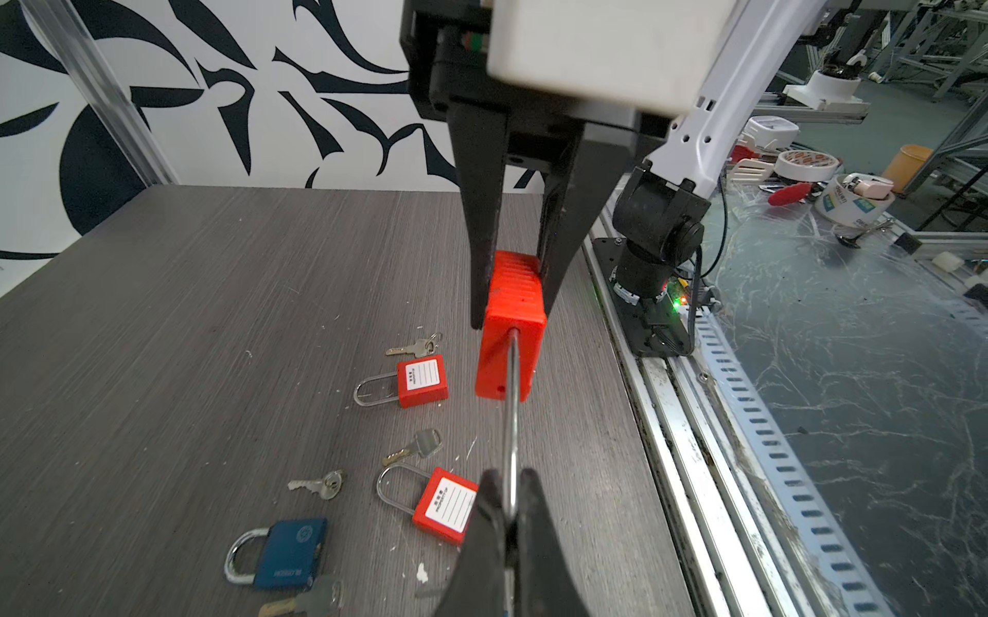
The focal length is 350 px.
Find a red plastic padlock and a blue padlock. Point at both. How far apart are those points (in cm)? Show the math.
Red plastic padlock: at (494, 363), depth: about 12.1 cm
Blue padlock: at (289, 552), depth: about 24.1 cm
Offset across the image: about 20.8 cm
Depth offset = 24.1 - 12.1 = 12.0 cm
Total distance = sqrt(offset across the image^2 + depth offset^2) = sqrt(20.8^2 + 12.0^2) = 24.0 cm
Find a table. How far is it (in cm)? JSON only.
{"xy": [160, 321], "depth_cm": 38.8}
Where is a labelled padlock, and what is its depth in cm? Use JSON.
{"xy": [422, 381], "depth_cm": 33.0}
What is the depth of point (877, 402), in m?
0.36
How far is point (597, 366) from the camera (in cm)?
38.1
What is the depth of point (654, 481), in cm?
30.1
